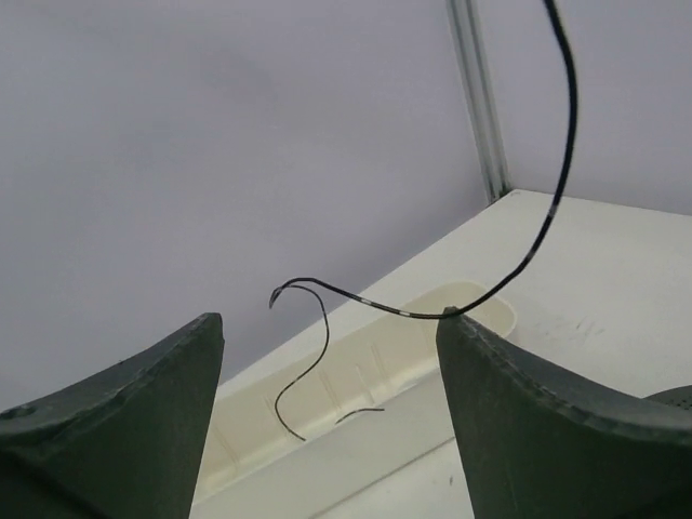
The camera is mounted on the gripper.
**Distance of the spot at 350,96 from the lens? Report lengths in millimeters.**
635 mm.

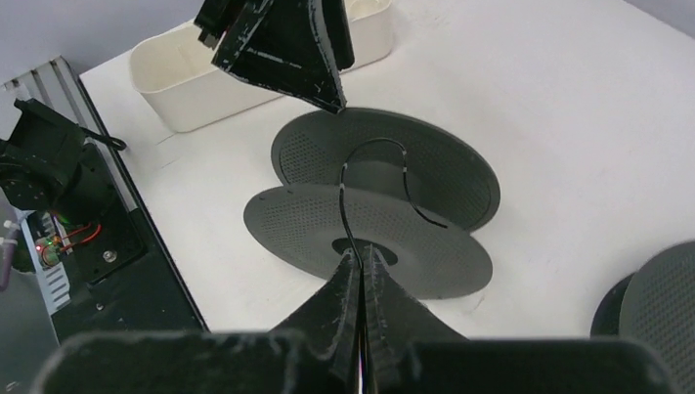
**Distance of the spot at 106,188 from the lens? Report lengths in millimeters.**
508 mm.

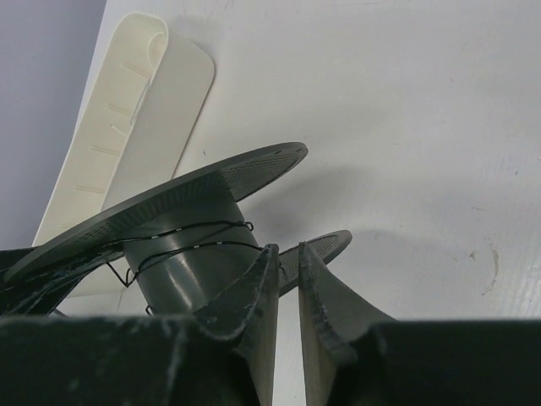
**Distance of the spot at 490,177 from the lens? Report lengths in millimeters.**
273 mm.

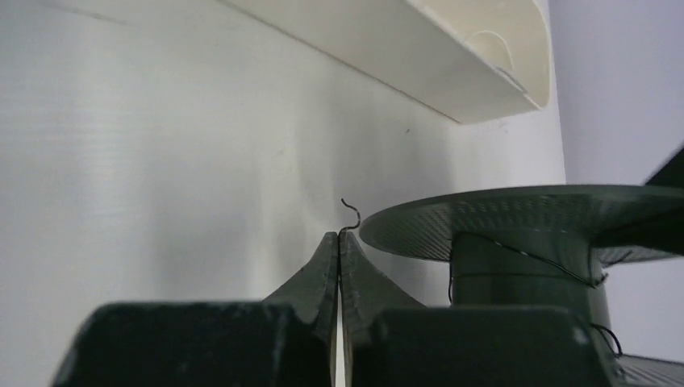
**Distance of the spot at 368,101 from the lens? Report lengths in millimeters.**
278 mm.

